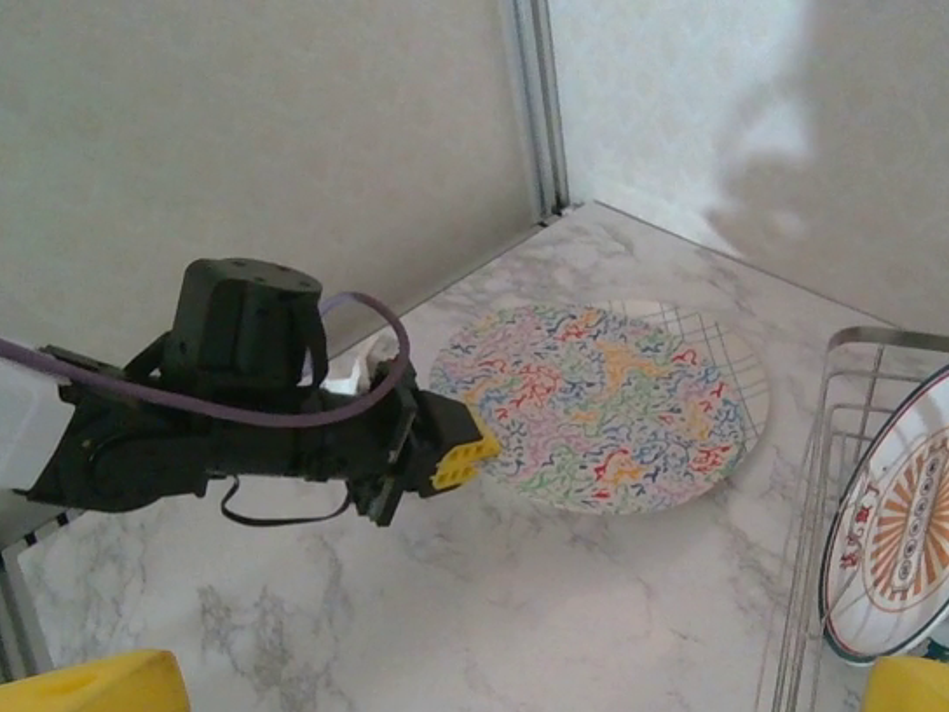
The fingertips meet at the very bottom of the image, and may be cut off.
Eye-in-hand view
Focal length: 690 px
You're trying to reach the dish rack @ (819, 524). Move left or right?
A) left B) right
B
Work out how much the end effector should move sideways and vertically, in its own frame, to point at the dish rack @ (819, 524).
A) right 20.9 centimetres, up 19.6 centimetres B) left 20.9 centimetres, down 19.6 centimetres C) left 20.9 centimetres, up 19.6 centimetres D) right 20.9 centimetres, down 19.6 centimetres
D
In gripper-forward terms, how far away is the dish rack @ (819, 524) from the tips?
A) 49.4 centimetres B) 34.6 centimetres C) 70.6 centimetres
B
